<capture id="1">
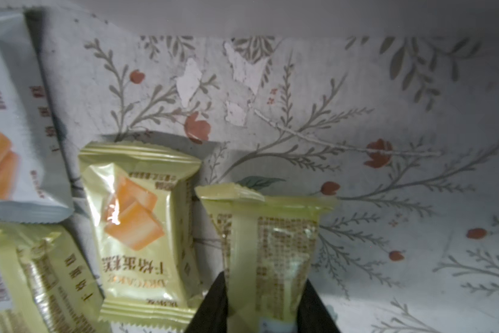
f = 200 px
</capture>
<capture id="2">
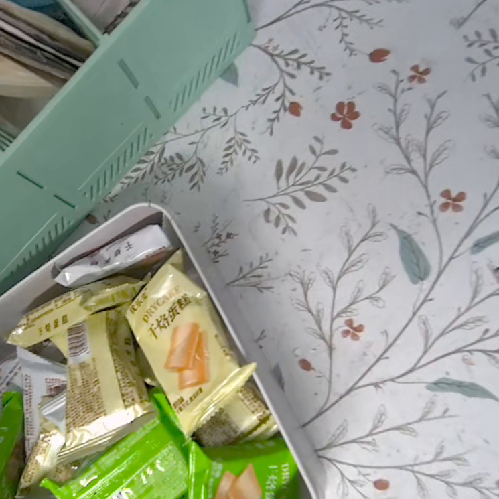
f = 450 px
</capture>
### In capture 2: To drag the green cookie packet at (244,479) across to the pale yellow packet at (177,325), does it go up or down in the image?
up

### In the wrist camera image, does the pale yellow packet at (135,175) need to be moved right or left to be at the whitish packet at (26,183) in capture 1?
left

